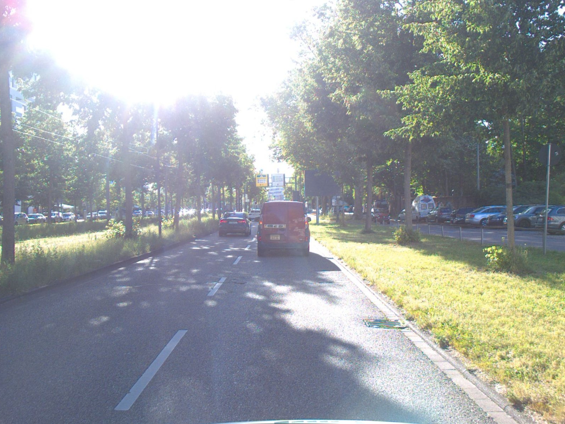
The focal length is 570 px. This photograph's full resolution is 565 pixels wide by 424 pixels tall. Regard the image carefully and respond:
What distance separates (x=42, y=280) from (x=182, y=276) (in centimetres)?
336

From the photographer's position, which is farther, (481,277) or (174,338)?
(481,277)

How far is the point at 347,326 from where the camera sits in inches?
302

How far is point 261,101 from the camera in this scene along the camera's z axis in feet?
167

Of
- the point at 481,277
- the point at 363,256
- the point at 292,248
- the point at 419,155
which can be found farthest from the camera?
the point at 419,155

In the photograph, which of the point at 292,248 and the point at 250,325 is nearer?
the point at 250,325

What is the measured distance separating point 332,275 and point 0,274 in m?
7.04

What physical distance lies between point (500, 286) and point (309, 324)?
4.23 meters

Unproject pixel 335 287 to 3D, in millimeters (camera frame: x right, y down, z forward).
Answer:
(1073, 1453, 11536)

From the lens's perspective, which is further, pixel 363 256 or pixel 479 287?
pixel 363 256

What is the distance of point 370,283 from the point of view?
1164cm

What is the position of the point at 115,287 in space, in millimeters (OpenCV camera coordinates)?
(-3406, 1467, 11695)

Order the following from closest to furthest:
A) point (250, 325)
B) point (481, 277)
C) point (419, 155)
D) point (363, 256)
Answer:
point (250, 325)
point (481, 277)
point (363, 256)
point (419, 155)

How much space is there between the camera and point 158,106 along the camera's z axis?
20.7 m

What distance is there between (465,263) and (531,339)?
774 cm

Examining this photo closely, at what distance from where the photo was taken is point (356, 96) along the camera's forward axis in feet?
75.4

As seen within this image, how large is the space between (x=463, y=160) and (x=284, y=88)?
25162 mm

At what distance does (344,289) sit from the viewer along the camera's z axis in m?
11.2

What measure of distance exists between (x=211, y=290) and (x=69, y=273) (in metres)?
3.33

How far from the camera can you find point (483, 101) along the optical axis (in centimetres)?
1196

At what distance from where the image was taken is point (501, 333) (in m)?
6.53

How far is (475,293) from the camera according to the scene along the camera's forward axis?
9459 mm

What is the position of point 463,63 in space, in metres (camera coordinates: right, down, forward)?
(3.48, -2.72, 10.92)
